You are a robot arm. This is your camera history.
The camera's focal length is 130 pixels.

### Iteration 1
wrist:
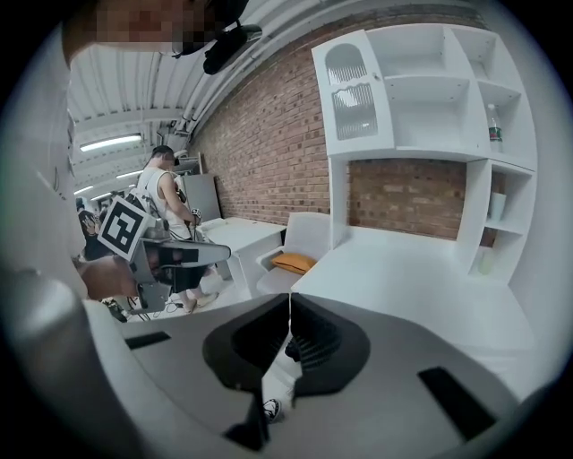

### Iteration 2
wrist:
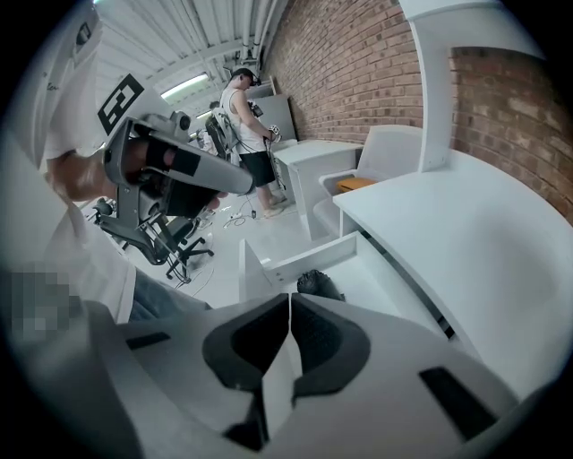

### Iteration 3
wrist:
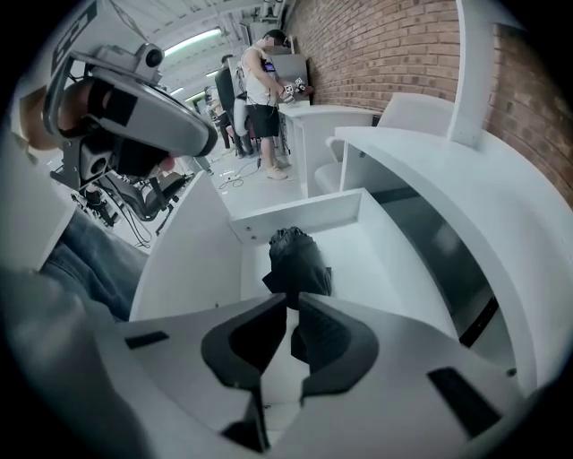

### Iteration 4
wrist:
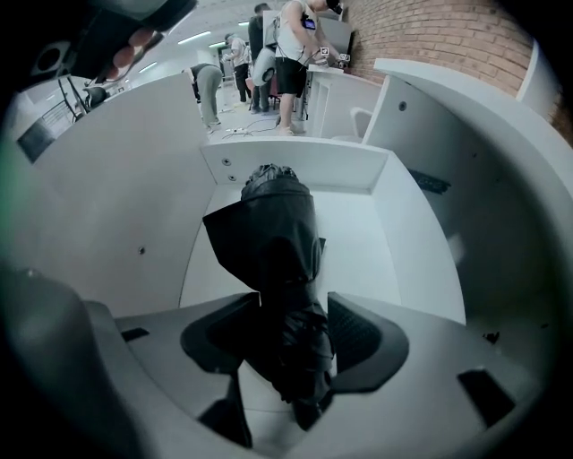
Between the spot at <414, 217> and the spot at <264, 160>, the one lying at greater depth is the spot at <264, 160>.
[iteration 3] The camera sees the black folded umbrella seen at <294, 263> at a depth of 176 mm.
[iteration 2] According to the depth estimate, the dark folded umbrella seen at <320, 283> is 292 mm from the camera.
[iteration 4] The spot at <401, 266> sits 141 mm from the camera.
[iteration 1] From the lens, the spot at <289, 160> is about 1099 mm away.
